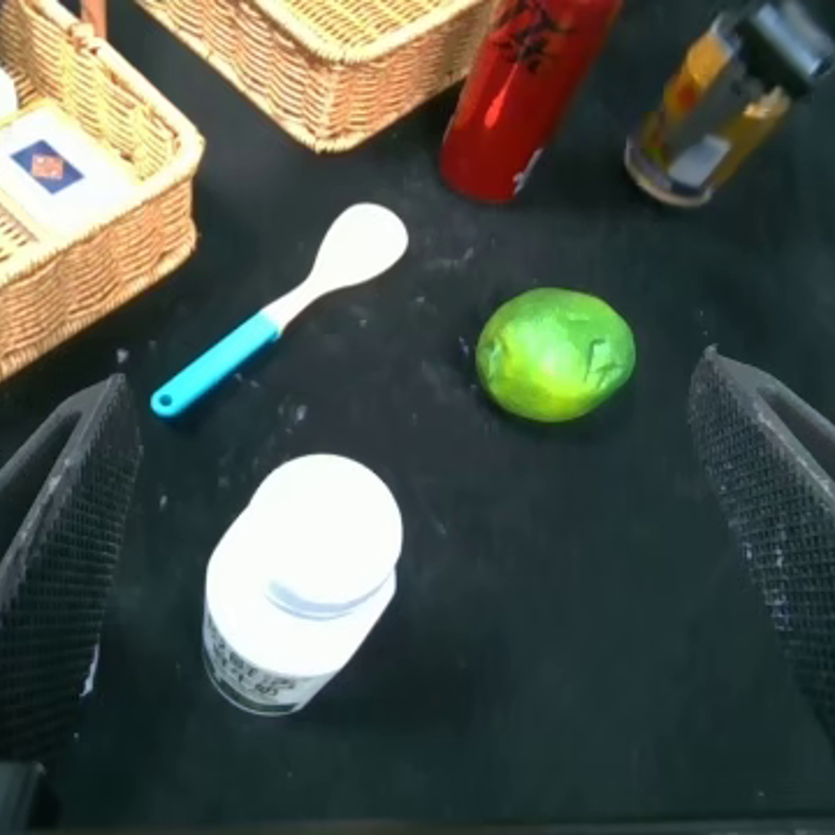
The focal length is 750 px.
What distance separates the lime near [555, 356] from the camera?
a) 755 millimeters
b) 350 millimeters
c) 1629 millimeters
b) 350 millimeters
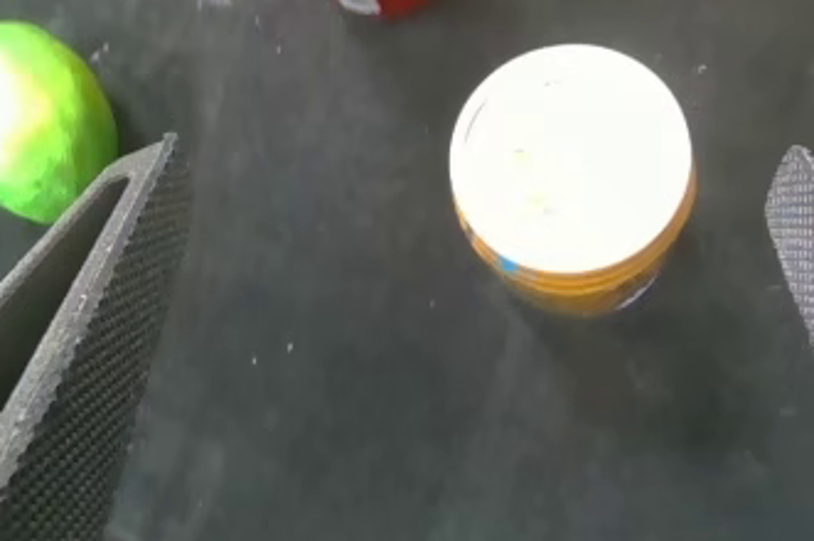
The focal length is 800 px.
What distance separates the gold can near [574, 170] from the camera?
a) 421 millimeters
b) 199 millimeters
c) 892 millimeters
b) 199 millimeters
